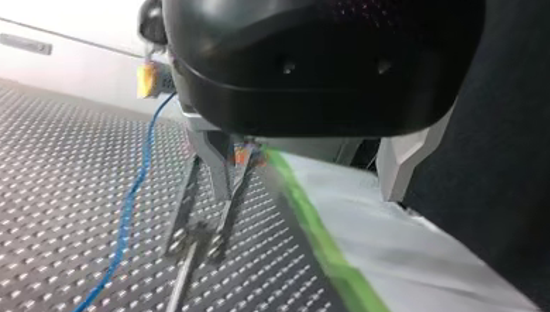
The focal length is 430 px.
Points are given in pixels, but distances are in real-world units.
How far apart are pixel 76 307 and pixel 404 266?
1.320ft

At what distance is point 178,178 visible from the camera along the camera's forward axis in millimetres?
575

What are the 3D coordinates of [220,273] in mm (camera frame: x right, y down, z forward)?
(-51, 110, 399)

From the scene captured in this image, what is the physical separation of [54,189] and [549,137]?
27.54 inches

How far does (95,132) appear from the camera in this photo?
2.098 ft

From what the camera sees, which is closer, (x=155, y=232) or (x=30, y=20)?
(x=155, y=232)

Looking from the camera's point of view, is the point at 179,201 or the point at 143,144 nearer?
the point at 179,201

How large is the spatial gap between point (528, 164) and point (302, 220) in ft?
1.303

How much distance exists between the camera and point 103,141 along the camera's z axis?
61.4 centimetres

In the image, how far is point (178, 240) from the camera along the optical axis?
21.0cm

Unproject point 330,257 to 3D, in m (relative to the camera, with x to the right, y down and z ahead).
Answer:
(0.065, 0.119, 0.499)

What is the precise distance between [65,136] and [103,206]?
19.4 cm

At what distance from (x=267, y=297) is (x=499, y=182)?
1.723 feet

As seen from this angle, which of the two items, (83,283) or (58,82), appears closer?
(83,283)

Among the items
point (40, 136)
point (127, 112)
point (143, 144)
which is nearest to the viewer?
point (40, 136)

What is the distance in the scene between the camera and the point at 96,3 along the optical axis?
1.151 meters

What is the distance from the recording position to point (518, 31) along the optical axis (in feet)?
2.431

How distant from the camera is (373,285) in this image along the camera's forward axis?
1.541 ft

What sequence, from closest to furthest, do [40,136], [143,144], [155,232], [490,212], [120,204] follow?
[155,232], [120,204], [40,136], [143,144], [490,212]

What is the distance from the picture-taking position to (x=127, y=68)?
1212 millimetres

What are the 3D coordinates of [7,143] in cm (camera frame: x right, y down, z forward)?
(-31.7, -1.5, 51.3)

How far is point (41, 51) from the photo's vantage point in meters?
1.125

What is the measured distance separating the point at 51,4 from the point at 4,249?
0.969 m
